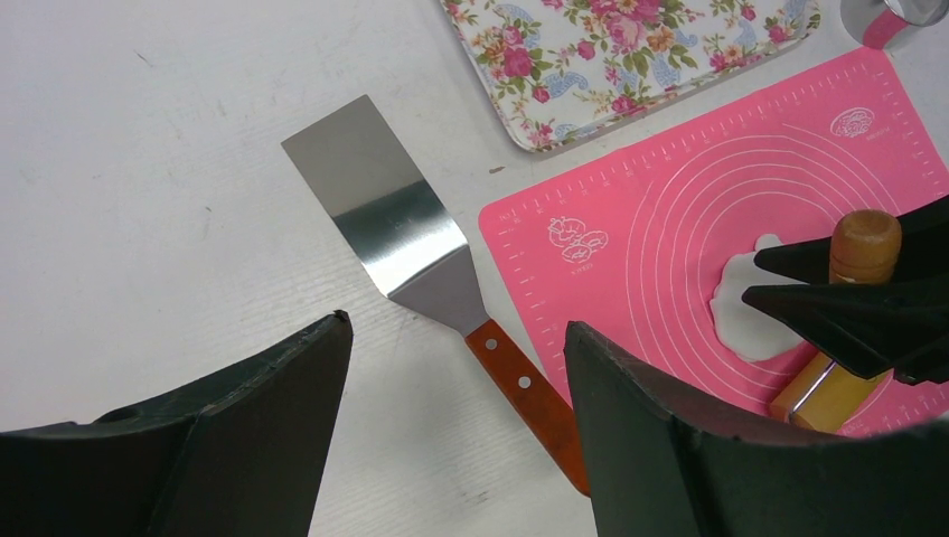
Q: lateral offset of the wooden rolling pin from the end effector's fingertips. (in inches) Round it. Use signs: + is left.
-10
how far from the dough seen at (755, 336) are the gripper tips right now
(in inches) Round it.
12
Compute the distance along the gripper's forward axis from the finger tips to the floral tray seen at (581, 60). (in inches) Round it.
11
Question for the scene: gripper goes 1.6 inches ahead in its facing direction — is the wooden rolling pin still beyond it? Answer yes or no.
Yes.
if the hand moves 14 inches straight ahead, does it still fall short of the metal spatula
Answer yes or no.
No.
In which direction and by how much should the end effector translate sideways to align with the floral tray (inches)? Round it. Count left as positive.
-3
